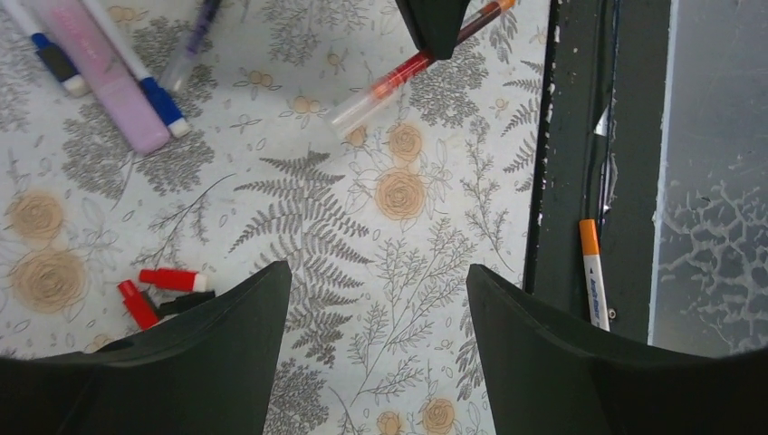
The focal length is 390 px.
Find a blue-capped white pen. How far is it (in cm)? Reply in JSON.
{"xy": [52, 54], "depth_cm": 23.7}
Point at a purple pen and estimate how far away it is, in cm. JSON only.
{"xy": [185, 56], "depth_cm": 25.9}
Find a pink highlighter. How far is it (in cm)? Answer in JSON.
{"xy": [68, 20], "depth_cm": 23.8}
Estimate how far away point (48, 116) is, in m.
0.246
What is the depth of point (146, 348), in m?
0.070
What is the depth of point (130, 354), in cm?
6.6
